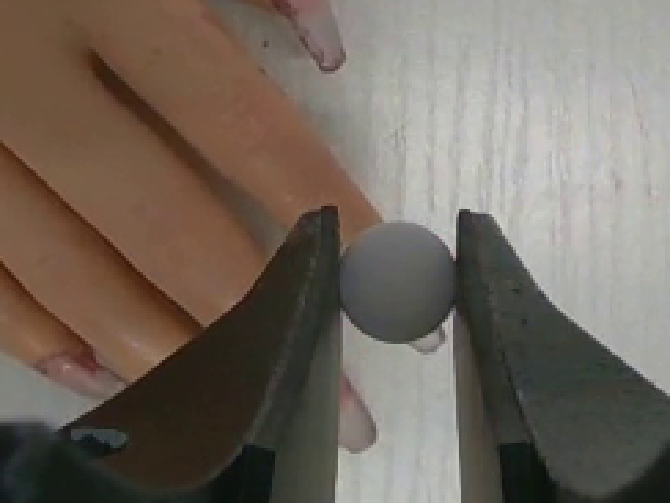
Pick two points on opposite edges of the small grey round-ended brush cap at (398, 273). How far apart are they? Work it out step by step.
Actual span ≈ 1.4 cm
Opposite edges: (398, 224), (398, 342)
Span in the image = 342 - 224 = 118 px
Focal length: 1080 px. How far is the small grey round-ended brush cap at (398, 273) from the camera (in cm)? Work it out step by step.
Depth = focal length * actual span / span in the image = 1080 * 1.4 / 118 = 12.8 cm
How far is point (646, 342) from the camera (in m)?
0.216
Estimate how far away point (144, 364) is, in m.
0.186
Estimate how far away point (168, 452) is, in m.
0.073
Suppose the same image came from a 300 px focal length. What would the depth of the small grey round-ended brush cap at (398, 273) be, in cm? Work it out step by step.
Depth = focal length * actual span / span in the image = 300 * 1.4 / 118 = 3.6 cm
